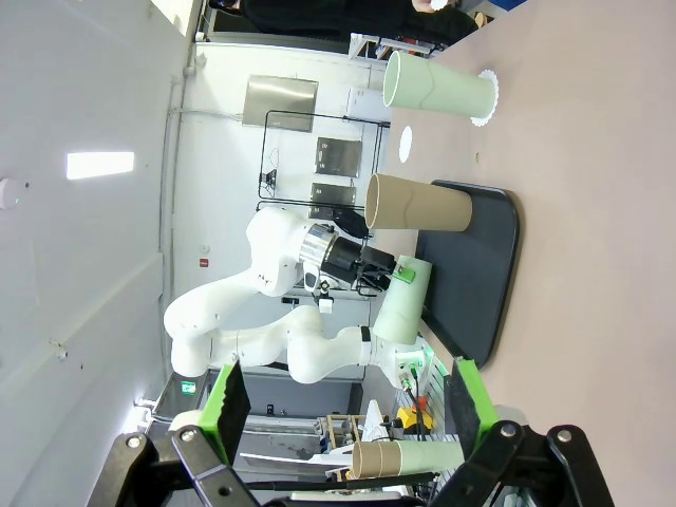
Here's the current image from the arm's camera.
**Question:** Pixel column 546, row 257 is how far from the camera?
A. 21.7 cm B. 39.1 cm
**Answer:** B

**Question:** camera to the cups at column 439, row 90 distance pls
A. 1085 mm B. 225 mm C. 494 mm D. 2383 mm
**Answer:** C

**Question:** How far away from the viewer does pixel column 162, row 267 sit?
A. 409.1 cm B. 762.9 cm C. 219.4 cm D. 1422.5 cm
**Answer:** A

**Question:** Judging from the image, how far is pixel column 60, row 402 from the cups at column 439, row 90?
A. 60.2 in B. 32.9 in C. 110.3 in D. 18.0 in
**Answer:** C

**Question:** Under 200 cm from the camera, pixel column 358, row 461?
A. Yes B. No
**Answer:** A

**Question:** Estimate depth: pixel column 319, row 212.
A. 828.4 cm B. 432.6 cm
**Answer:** B

